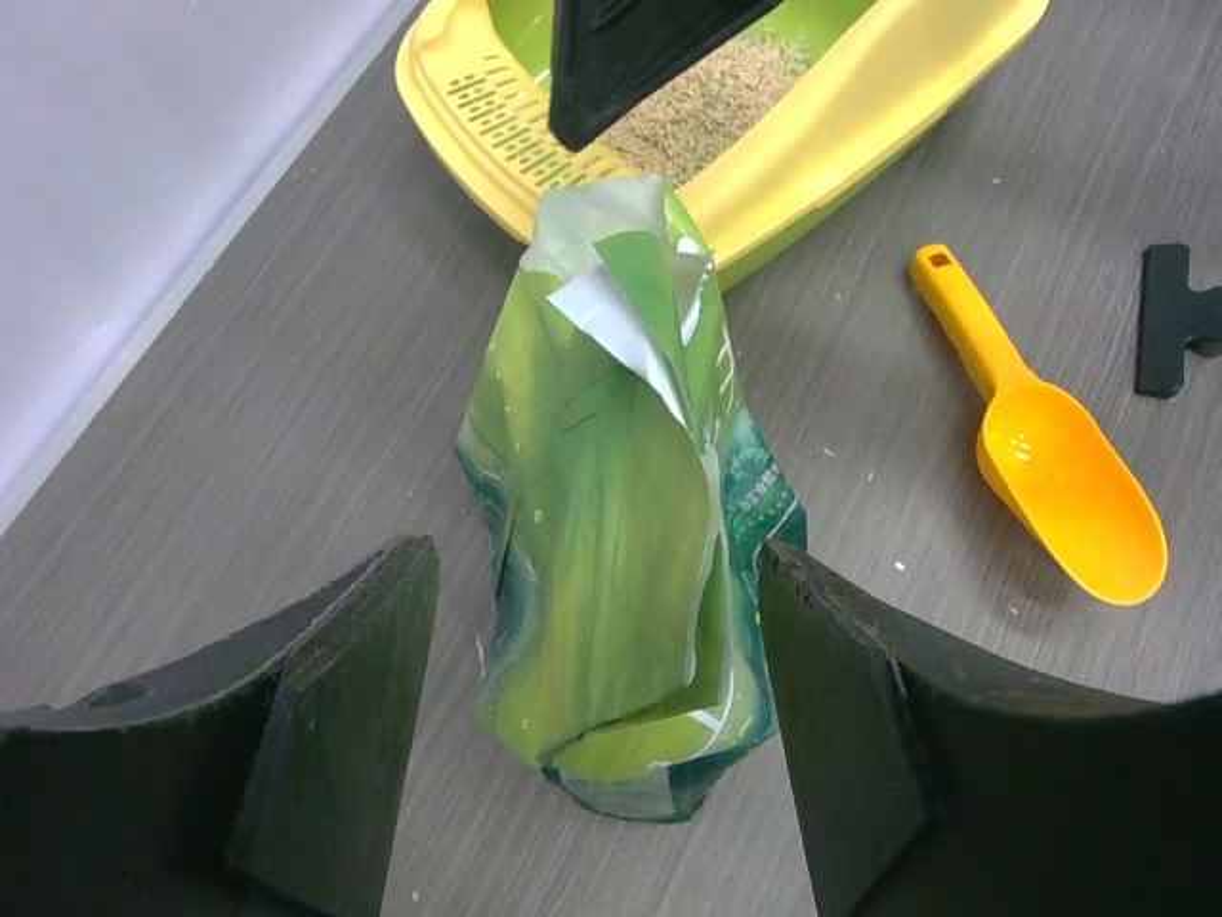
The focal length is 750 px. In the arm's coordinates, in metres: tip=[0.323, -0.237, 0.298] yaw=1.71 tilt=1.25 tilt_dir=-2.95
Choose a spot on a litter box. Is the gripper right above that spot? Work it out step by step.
Litter box: at (892, 62)
Going straight down, the gripper lands at: (678, 681)
Error right in the picture ≈ 0.126 m
Error up in the picture ≈ 0.289 m
Picture right, in the arm's axes = (cos(yaw), sin(yaw)) = (cos(1.71), sin(1.71)) = (-0.139, 0.990)
Picture up, in the arm's axes = (-sin(yaw), cos(yaw)) = (-0.990, -0.139)
Move = error right * picture right + error up * picture up = 0.126 * (-0.139, 0.990) + 0.289 * (-0.990, -0.139) = (-0.304, 0.085) m
Goal = tip + move = (0.323, -0.237) + (-0.304, 0.085) = (0.019, -0.152) m
Length of the move = sqrt((-0.304)^2 + 0.085^2) = 0.316 m
Lined up (within 0.02 m)? 0.316 >= 0.02, so no
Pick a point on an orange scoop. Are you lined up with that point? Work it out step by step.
Orange scoop: at (1045, 457)
Going straight down, the gripper lands at: (678, 681)
Error right in the picture ≈ 0.200 m
Error up in the picture ≈ 0.108 m
Picture right, in the arm's axes = (cos(yaw), sin(yaw)) = (cos(1.71), sin(1.71)) = (-0.139, 0.990)
Picture up, in the arm's axes = (-sin(yaw), cos(yaw)) = (-0.990, -0.139)
Move = error right * picture right + error up * picture up = 0.200 * (-0.139, 0.990) + 0.108 * (-0.990, -0.139) = (-0.135, 0.183) m
Goal = tip + move = (0.323, -0.237) + (-0.135, 0.183) = (0.188, -0.054) m
Length of the move = sqrt((-0.135)^2 + 0.183^2) = 0.227 m
Lined up (within 0.02 m)? 0.227 >= 0.02, so no
